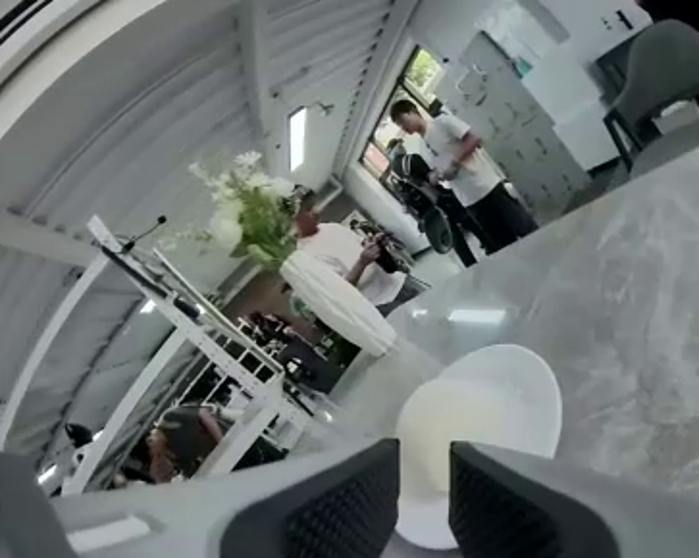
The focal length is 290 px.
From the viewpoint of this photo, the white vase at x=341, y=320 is forty-three centimetres away.
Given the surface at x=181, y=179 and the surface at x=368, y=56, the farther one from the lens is the surface at x=368, y=56.
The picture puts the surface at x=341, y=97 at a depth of three hundred seventy-six centimetres.
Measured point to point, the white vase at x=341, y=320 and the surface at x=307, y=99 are three hundred fifty-six centimetres apart.
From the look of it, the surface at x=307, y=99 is three hundred twenty-two centimetres from the camera.
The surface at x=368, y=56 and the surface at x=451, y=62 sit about one hundred forty-four centimetres from each other.
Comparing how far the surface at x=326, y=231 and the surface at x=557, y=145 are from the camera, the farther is the surface at x=557, y=145.
